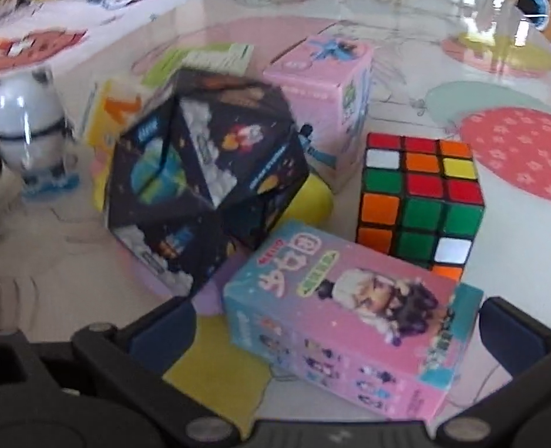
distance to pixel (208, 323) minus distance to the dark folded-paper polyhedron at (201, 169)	0.037 m
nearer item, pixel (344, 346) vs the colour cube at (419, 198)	pixel (344, 346)
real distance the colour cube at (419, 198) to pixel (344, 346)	0.064 m
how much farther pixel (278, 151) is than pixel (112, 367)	0.064 m
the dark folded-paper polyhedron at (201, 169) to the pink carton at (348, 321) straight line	0.063 m
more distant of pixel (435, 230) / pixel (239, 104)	pixel (435, 230)
